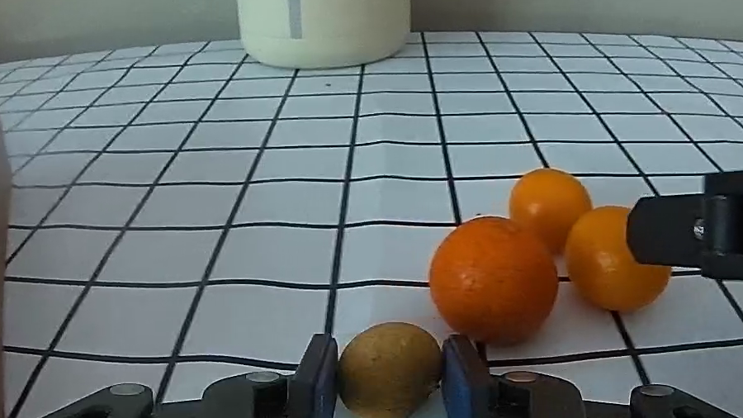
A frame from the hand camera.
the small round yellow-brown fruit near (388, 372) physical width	0.026 meters
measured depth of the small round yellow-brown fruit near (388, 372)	0.134 meters
